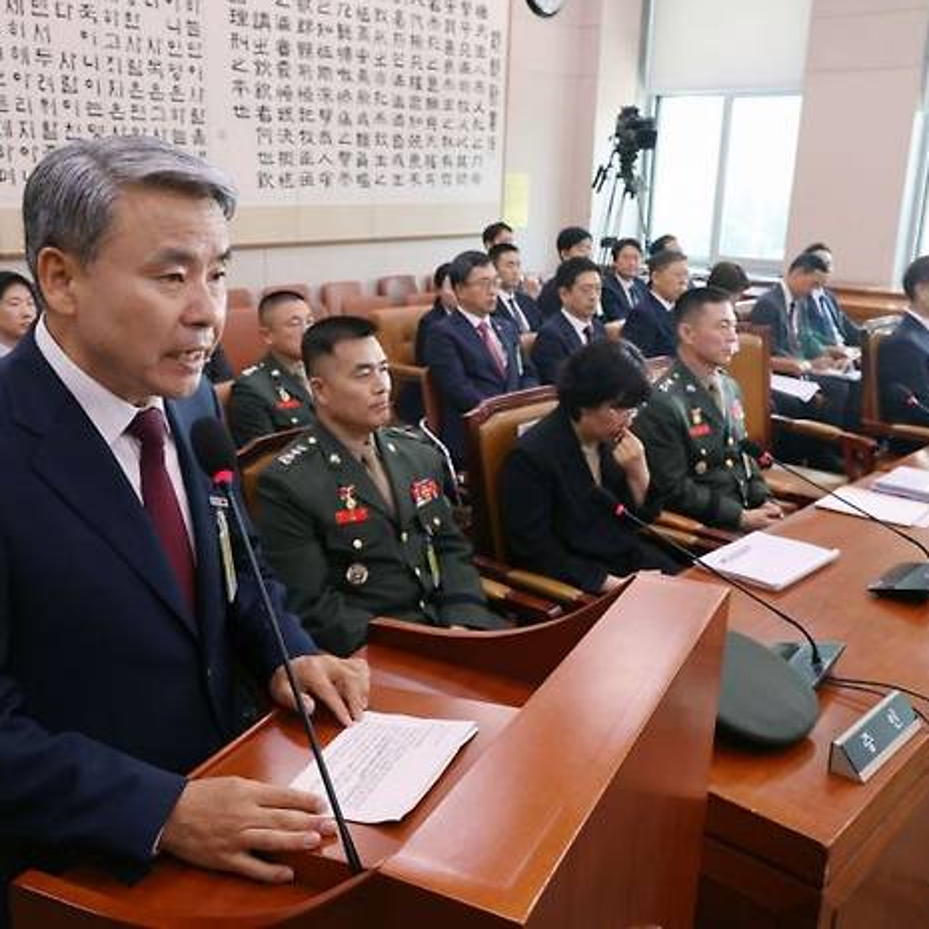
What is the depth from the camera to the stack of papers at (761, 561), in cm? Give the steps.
Opposite edges: (700, 557), (839, 553)
Actual span across the view ≈ 28.2 cm
Span in the image = √((839 - 700)² + (557 - 553)²) = 139 px
Focal length ≈ 930 px
Distance from the camera = focal length · actual span / span in the image = 930 · 28.2 / 139 = 188.7 cm
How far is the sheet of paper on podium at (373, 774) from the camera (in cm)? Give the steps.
Opposite edges: (291, 784), (477, 728)
Actual span across the view ≈ 17.1 cm
Span in the image = √((477 - 291)² + (784 - 728)²) = 194 px
Distance from the camera = focal length · actual span / span in the image = 930 · 17.1 / 194 = 82.0 cm
